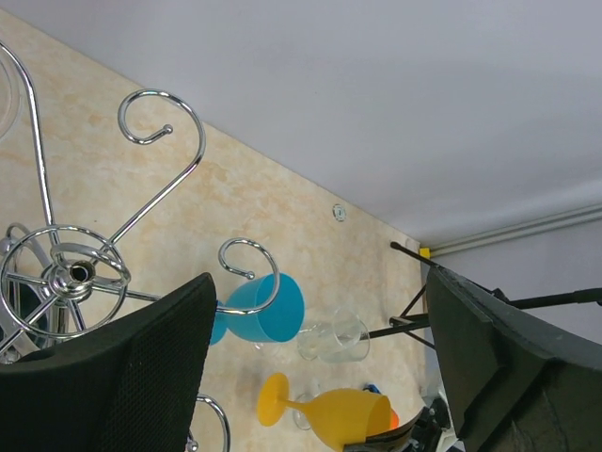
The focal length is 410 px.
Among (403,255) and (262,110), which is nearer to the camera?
(262,110)

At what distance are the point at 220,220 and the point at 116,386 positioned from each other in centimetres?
60.8

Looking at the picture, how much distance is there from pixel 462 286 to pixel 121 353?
3.69 inches

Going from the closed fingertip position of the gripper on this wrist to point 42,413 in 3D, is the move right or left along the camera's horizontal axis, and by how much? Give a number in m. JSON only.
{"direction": "left", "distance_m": 0.045}

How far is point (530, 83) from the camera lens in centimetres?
57.2

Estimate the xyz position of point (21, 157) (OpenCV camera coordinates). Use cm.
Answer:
(-33.2, -8.1, 50.0)

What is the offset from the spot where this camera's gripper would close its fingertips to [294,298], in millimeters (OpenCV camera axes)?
(-17, 74, 383)

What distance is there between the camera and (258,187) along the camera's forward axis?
2.470 ft

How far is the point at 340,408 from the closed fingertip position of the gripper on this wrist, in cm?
40.9

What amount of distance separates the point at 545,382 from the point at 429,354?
103.0 centimetres

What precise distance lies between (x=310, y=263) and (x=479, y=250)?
0.520 m

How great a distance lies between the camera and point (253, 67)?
589 millimetres

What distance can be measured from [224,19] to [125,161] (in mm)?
238

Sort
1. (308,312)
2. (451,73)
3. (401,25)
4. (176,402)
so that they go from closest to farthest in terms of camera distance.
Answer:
(176,402)
(401,25)
(451,73)
(308,312)

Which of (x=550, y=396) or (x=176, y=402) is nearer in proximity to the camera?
(x=550, y=396)

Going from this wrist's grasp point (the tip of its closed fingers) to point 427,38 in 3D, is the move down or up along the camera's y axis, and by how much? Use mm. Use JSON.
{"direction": "up", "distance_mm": 264}

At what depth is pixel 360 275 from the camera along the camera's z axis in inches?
35.39

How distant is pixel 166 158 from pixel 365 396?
0.448 metres

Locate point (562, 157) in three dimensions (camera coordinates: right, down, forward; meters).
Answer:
(0.490, -0.128, 0.726)

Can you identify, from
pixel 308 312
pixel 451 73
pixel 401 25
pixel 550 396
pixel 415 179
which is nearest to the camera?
pixel 550 396

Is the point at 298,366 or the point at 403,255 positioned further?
the point at 403,255

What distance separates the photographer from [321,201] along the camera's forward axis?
0.869m

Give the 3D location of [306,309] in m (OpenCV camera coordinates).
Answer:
(0.011, 0.155, 0.759)

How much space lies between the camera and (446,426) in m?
0.372

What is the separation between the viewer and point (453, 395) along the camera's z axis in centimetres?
11.7

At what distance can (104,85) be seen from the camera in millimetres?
597

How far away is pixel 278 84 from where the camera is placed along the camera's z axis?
617 mm
